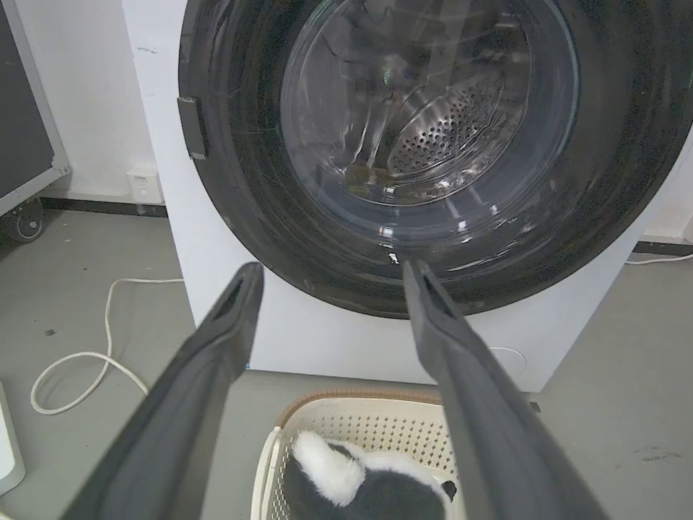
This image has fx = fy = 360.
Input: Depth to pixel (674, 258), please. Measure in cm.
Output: approximately 105.2 cm
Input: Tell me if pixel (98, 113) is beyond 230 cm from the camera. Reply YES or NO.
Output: NO
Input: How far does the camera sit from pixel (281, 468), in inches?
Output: approximately 17.2 in
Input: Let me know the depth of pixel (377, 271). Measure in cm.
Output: approximately 44.9 cm
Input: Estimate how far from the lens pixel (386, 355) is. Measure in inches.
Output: approximately 23.4 in
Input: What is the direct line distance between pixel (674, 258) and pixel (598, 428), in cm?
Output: approximately 76.2 cm
